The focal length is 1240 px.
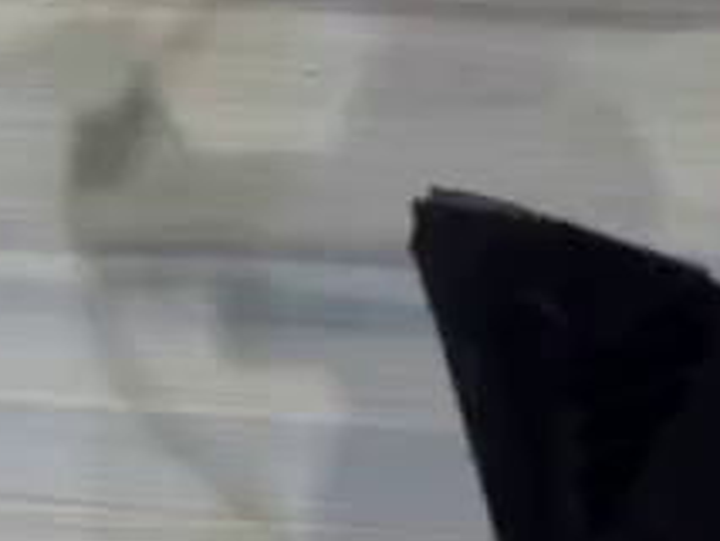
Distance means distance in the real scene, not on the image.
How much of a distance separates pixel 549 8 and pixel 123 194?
16.0cm

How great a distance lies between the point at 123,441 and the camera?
447mm

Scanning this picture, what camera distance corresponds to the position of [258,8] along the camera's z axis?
16.72 inches

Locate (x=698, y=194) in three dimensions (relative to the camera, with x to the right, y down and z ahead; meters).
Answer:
(0.114, -0.027, 0.455)

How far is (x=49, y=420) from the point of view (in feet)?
1.453

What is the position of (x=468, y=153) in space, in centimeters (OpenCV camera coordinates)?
(3.7, -4.1, 44.3)

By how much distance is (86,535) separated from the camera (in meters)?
0.452

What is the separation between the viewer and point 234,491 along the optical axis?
0.456 metres

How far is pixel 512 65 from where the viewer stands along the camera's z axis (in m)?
0.439

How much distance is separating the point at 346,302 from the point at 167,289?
0.063 meters

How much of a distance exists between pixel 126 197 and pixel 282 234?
56 mm

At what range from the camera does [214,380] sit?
1.468 feet

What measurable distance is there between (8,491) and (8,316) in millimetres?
65

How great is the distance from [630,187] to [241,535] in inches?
7.25

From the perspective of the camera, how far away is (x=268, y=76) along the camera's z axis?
43.0 centimetres

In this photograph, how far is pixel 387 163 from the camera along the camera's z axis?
440 millimetres

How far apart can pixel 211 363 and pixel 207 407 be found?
0.64 inches

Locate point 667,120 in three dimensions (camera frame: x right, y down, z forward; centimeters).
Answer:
(10.3, -5.3, 44.9)
